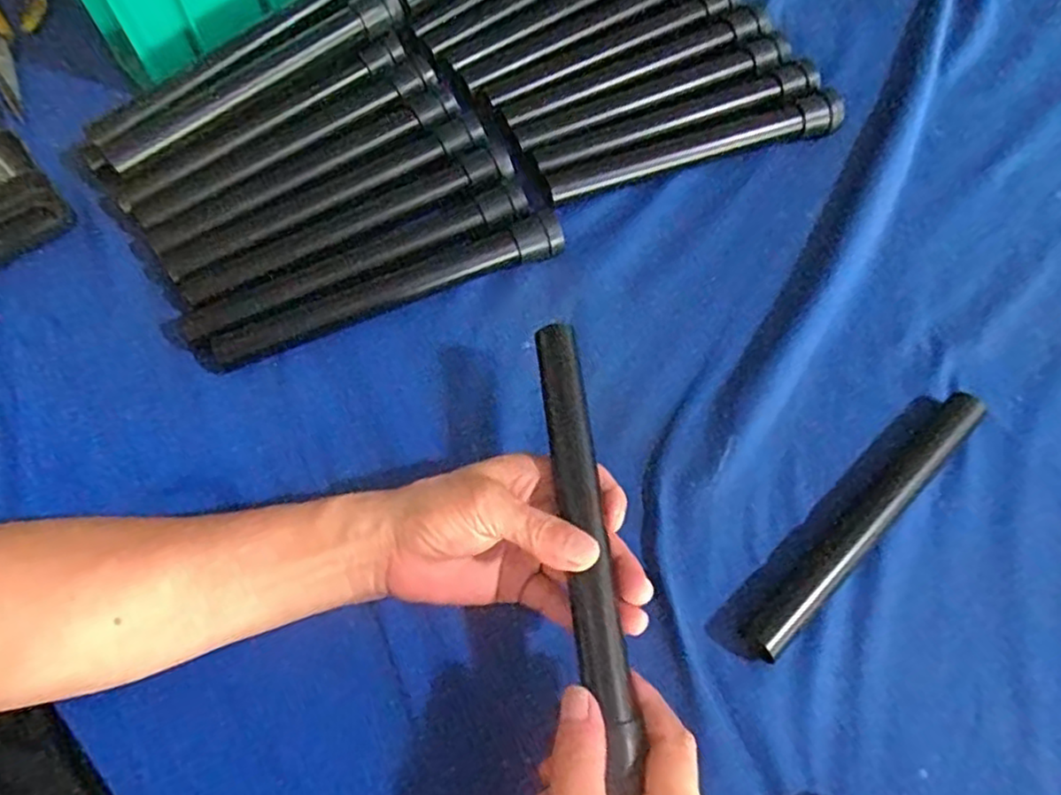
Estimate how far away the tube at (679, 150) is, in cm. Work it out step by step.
Edges: (550, 195), (843, 106)
Real span ≈ 23.6 cm
Apparent span = √((843 - 550)² + (195 - 106)²) = 306 px
Focal length ≈ 690 px
Depth = focal length · real span / apparent span = 690 · 23.6 / 306 = 53.2 cm
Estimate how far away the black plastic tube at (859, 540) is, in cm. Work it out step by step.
Edges: (973, 395), (751, 652)
Real span ≈ 20.8 cm
Apparent span = √((973 - 751)² + (652 - 395)²) = 340 px
Depth = focal length · real span / apparent span = 690 · 20.8 / 340 = 42.2 cm
